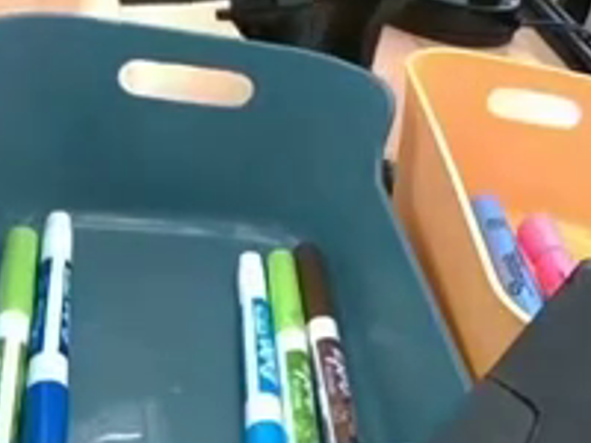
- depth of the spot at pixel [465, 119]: 41.8 centimeters
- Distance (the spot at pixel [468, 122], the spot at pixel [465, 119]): 0.2 centimeters
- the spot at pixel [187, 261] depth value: 37.8 centimeters
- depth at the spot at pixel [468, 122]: 41.9 centimeters
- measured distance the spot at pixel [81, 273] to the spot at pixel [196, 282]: 3.9 centimeters
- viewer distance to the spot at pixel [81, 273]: 36.0 centimeters
